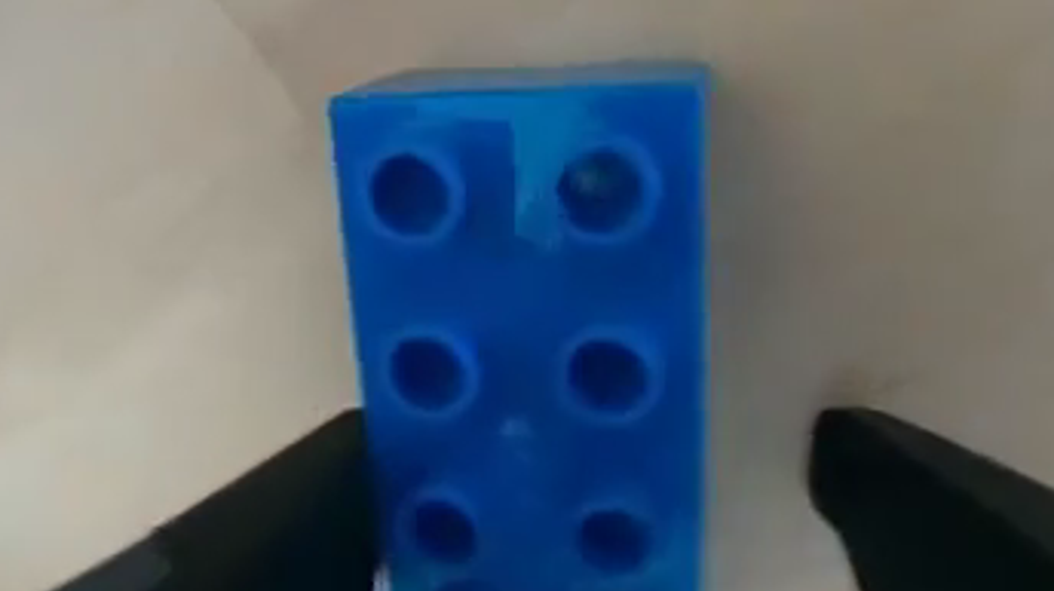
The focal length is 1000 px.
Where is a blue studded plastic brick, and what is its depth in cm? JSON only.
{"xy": [519, 173], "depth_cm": 7.2}
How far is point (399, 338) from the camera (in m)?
0.077
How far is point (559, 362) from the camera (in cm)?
7.5
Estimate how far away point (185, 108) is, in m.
0.093
